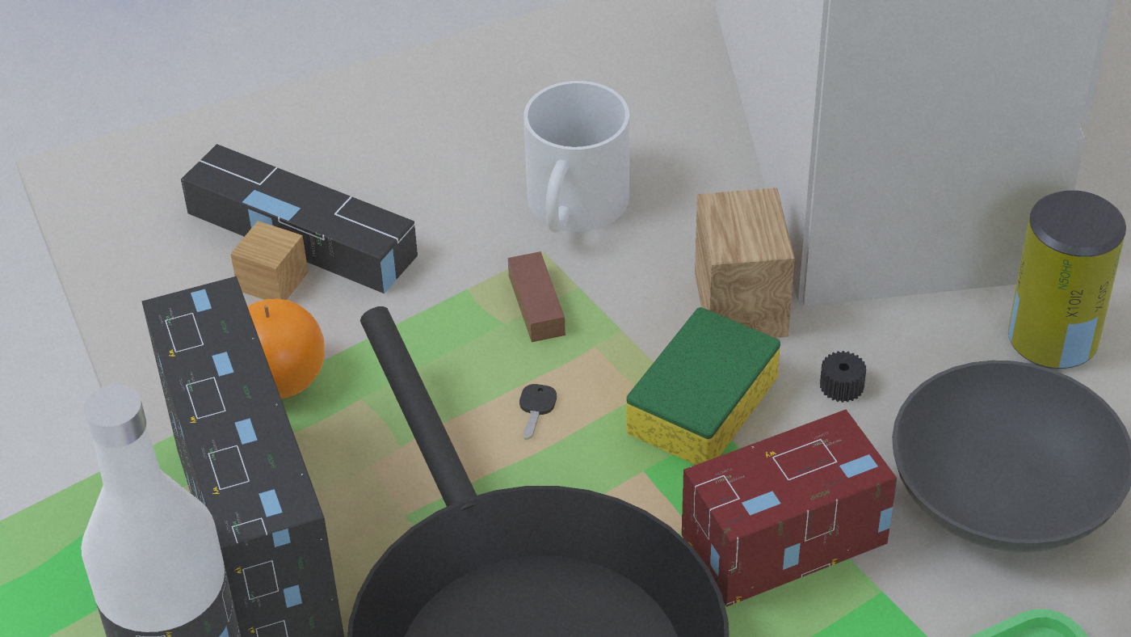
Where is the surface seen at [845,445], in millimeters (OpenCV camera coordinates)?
(184, 84, 1366)

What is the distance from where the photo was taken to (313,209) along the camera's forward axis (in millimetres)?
1585

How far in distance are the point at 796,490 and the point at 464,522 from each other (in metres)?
0.220

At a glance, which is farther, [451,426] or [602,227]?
[602,227]

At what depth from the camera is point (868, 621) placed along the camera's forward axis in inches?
53.32

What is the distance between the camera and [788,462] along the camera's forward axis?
1357 mm

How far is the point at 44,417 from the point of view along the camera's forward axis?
2.630 meters

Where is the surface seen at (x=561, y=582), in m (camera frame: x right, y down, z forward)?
(-0.003, 0.175, 1.376)

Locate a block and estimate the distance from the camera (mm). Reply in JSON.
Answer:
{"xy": [536, 297], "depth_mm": 1540}

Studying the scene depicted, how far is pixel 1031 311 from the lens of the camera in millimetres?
1477

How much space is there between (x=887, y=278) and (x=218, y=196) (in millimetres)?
515

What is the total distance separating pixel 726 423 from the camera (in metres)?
1.438

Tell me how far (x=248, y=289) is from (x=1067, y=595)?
64.1 centimetres

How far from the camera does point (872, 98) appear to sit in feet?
4.647

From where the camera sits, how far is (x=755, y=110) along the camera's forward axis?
1.659 meters

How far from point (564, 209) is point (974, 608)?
17.78 inches

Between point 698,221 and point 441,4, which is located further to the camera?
point 441,4
